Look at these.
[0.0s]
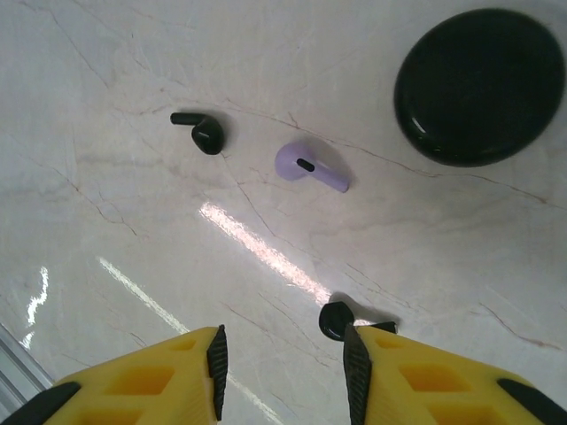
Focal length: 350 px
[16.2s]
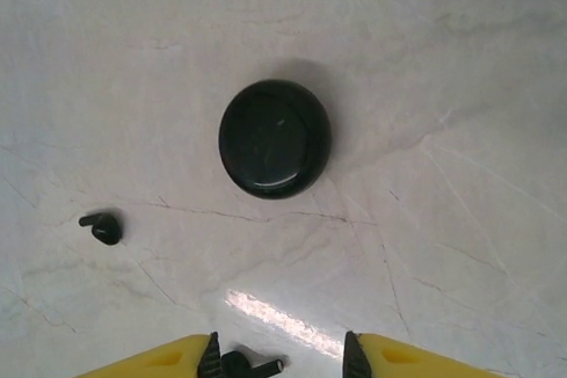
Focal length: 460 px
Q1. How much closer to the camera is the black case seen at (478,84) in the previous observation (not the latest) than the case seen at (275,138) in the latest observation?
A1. 73 millimeters

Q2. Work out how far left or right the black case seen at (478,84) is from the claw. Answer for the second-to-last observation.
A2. Right: 60 millimeters

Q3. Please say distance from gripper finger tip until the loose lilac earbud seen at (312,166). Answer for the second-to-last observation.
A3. Approximately 71 millimeters

